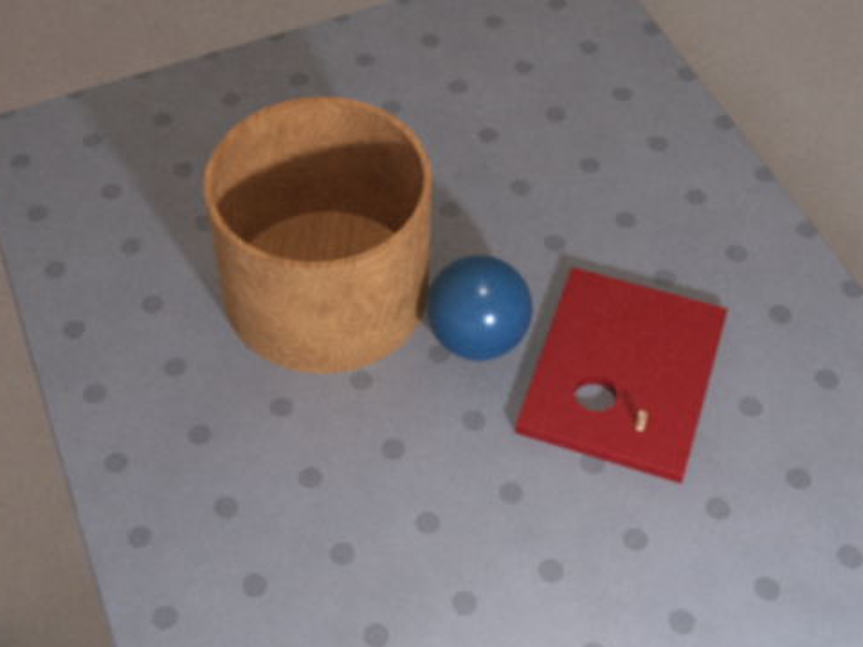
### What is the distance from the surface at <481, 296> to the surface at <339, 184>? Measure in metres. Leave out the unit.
0.152

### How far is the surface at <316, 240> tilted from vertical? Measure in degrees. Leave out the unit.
90

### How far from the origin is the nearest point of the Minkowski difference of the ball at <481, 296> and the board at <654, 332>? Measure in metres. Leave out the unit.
0.016

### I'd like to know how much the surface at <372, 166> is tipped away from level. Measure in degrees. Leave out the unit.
90

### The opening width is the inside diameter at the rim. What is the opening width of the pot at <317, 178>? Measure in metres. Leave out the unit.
0.129

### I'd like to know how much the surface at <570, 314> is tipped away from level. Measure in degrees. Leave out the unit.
0

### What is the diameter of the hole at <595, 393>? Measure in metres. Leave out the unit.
0.026

